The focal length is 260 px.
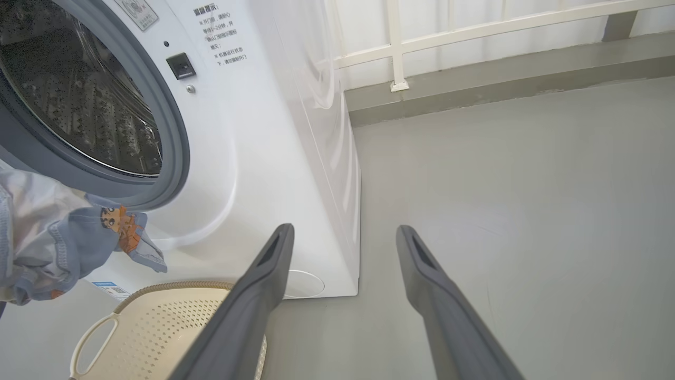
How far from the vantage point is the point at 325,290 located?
0.48m

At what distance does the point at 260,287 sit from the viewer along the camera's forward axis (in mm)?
71

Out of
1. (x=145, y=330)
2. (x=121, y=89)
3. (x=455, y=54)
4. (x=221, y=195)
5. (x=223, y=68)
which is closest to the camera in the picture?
(x=223, y=68)

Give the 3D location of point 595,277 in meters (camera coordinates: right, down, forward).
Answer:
(0.435, 0.151, 0.413)

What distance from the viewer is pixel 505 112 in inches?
33.41

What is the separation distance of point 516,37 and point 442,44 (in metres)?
0.33

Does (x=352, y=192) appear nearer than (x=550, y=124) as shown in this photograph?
Yes

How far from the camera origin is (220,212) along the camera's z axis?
0.37 meters

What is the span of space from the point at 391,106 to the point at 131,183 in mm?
833

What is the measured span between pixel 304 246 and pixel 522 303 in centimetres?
37.5

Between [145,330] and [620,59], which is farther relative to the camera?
[620,59]

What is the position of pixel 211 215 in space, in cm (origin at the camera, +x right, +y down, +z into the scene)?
(-19.2, 4.0, 38.7)

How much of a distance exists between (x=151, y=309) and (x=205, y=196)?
12.80 inches

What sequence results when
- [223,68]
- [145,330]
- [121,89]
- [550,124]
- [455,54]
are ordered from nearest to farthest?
[223,68] → [145,330] → [121,89] → [550,124] → [455,54]

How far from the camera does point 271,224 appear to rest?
36.9cm

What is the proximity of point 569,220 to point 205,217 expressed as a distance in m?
0.68

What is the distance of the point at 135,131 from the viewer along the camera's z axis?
1.839 ft

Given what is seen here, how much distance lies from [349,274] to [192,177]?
293 mm

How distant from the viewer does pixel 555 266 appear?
0.45 m

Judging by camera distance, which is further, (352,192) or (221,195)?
(352,192)

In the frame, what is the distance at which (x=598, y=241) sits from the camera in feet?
1.50

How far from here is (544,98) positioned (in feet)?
2.79

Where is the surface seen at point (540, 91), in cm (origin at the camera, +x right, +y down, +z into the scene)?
(71.4, -34.2, 87.8)
